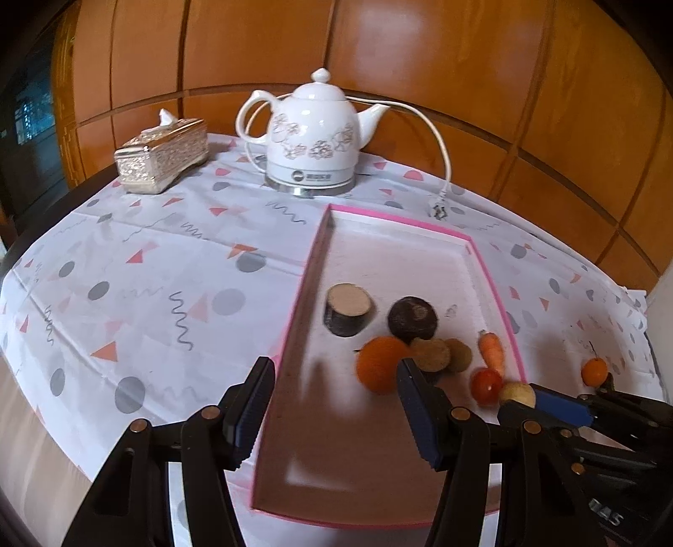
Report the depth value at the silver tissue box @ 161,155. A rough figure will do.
Approximately 0.32 metres.
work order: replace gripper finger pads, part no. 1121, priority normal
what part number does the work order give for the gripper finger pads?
the work order gives part number 1121.
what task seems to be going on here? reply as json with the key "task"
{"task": "picking up or sorting small food-like items in and around a tray"}
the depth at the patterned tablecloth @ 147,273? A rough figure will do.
About 0.22 metres from the camera.
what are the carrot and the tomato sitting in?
a shallow tray with a pink rim
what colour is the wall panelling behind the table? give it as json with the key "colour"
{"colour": "brown"}
